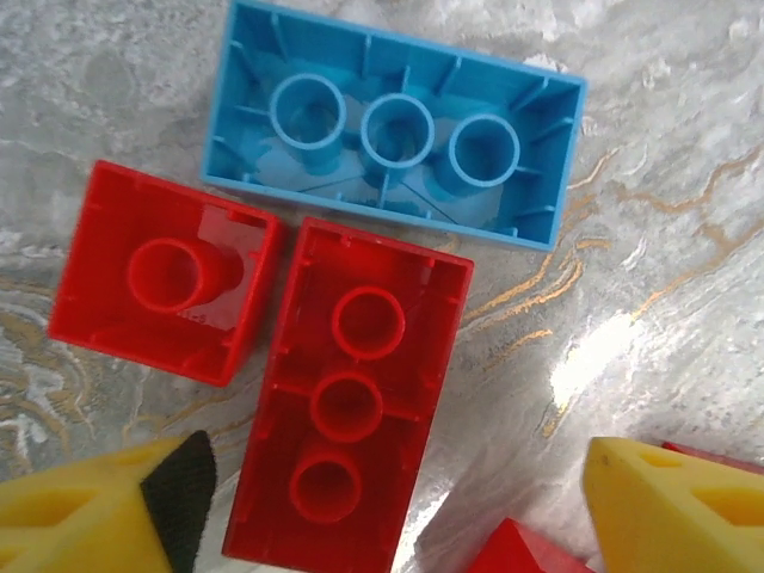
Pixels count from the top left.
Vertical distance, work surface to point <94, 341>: 2 centimetres
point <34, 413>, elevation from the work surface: 0 centimetres
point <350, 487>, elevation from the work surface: 2 centimetres
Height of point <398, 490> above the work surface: 2 centimetres
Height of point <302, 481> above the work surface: 2 centimetres
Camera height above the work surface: 11 centimetres
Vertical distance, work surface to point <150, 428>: 0 centimetres
